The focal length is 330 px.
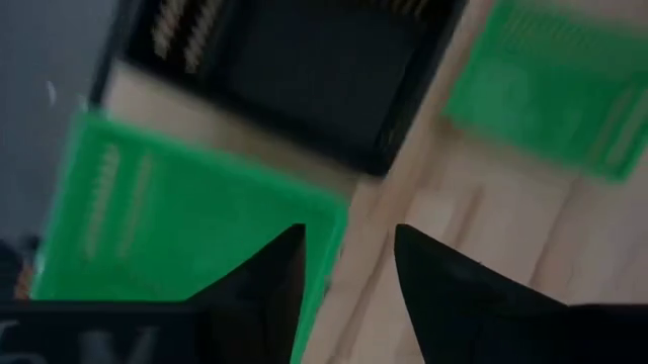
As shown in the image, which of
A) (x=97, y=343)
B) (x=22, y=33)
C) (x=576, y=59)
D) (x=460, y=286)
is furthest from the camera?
(x=22, y=33)

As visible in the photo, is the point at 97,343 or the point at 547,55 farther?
the point at 547,55

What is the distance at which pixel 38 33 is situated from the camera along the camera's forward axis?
4.464 ft

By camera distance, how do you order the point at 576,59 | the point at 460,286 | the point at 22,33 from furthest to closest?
the point at 22,33, the point at 576,59, the point at 460,286

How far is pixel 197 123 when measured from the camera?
378 millimetres

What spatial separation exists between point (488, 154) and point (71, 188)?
0.34 meters

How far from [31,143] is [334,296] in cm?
166.6

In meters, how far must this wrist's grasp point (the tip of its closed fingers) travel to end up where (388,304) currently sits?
0.27

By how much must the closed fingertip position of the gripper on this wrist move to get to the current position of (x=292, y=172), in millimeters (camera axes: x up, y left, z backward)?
(34, 48, -251)

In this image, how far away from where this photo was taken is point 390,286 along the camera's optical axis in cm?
34.8

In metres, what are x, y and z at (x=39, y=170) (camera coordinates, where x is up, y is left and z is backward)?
(0.068, 1.224, -1.388)

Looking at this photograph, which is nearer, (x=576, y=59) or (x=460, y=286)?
(x=460, y=286)

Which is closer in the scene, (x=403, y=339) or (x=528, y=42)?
(x=528, y=42)

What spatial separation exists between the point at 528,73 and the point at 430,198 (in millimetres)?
154

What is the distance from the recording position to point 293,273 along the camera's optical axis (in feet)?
0.26

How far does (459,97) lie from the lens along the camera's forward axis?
32.9 cm

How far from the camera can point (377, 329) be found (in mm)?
352

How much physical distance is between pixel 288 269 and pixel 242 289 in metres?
0.01

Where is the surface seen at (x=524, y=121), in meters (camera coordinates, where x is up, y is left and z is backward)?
(0.063, -0.195, -0.319)

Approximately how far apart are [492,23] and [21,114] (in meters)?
1.83

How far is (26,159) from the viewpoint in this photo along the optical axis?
4.590ft

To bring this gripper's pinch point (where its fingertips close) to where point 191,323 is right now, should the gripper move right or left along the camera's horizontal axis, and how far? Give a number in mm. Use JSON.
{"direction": "left", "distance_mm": 24}

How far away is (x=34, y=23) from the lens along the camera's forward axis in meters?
1.36

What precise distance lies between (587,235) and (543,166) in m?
0.08

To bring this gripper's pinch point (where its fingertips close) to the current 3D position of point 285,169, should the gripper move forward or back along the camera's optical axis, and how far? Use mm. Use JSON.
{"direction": "forward", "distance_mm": 252}

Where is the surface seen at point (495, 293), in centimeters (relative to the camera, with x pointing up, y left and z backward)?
(-2.1, -3.2, -6.2)

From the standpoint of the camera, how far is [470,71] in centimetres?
32.7
